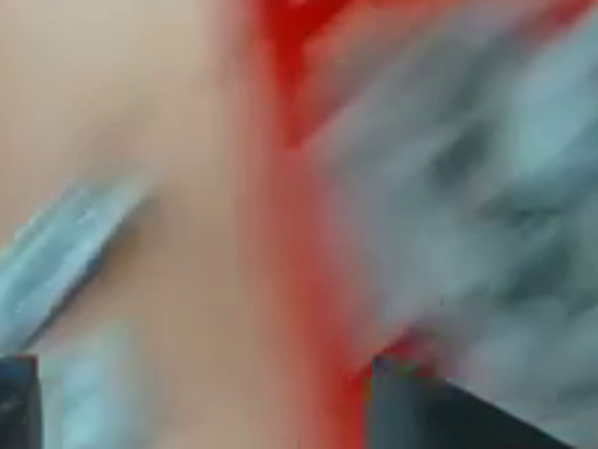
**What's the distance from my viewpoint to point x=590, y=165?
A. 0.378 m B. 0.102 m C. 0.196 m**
C. 0.196 m

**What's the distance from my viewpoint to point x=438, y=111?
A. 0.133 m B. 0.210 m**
B. 0.210 m

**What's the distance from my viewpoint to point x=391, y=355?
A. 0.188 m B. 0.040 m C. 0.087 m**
A. 0.188 m

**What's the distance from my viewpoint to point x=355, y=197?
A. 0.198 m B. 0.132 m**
A. 0.198 m

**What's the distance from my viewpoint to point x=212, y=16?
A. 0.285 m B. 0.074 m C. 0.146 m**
A. 0.285 m

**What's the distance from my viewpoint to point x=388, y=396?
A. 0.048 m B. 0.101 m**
B. 0.101 m

